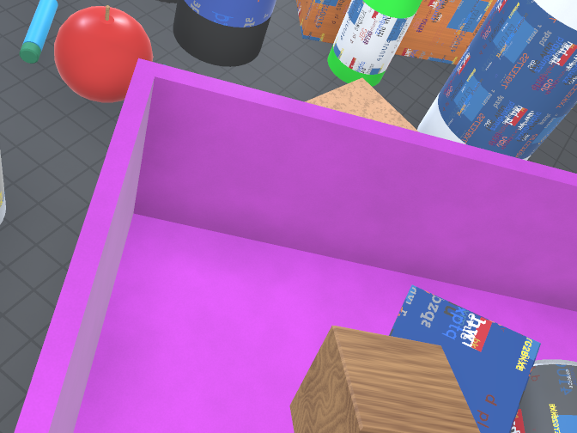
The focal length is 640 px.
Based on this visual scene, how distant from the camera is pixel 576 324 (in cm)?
45.9

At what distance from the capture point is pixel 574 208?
37.6cm

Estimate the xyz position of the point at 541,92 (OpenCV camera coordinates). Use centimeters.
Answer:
(17.1, -8.4, 43.3)

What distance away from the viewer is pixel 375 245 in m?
0.42

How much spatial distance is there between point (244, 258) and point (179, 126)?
0.346ft

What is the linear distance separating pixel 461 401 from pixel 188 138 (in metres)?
0.19

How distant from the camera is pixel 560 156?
57.6 cm

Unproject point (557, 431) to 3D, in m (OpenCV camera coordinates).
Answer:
(0.138, 0.111, 0.329)

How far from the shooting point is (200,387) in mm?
353

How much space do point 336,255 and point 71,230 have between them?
17.1cm

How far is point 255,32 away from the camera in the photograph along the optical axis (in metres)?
0.50

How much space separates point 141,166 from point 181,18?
18.4cm

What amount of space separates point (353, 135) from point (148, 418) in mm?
185

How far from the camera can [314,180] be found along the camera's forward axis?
372mm

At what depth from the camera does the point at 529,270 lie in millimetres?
429

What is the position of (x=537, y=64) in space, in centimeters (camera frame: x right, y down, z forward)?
(16.3, -9.9, 41.9)

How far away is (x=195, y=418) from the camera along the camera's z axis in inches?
13.45
